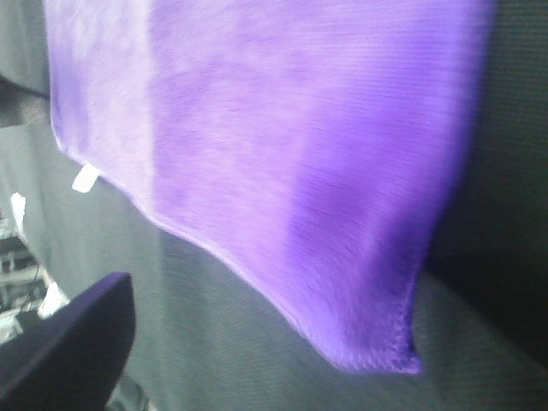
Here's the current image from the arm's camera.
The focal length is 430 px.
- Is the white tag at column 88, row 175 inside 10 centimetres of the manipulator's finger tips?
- Nope
